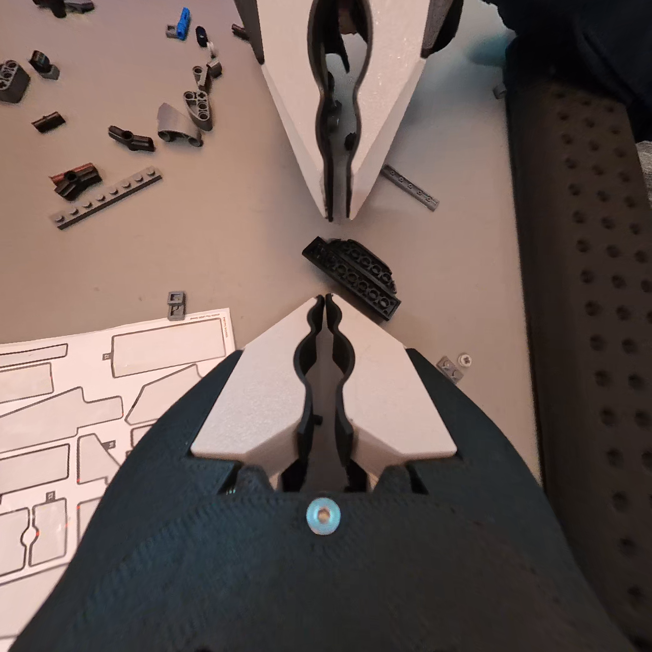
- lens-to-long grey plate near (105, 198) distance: 16 centimetres
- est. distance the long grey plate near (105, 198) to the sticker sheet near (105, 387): 11 centimetres
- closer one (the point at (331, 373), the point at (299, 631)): the point at (299, 631)
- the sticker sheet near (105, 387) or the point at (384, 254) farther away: the point at (384, 254)
